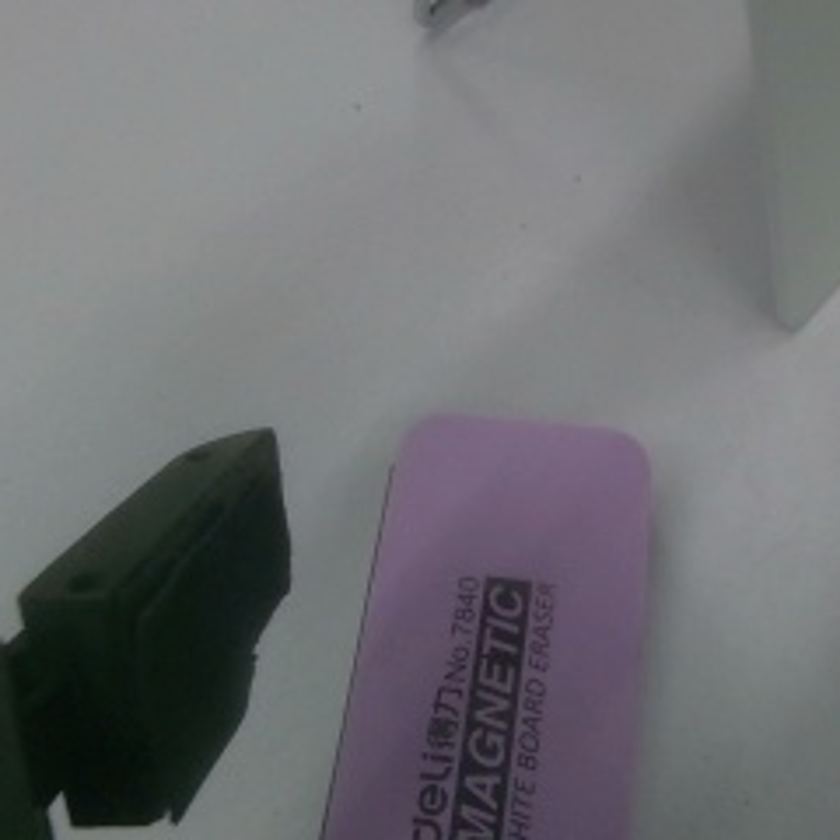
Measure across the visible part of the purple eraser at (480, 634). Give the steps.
True span ≈ 5.0 cm
Endpoints: (366, 625), (638, 648)
Span in the image = √((638 - 366)² + (648 - 625)²) = 273 px
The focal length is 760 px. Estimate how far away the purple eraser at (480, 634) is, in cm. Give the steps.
Depth = focal length × true span / span in the image = 760 × 5.0 / 273 = 13.9 cm
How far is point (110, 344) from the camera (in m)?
0.199
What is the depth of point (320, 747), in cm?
16.0
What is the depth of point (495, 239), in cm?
20.5
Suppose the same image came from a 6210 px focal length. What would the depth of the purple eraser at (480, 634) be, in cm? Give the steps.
Depth = focal length × true span / span in the image = 6210 × 5.0 / 273 = 113.7 cm
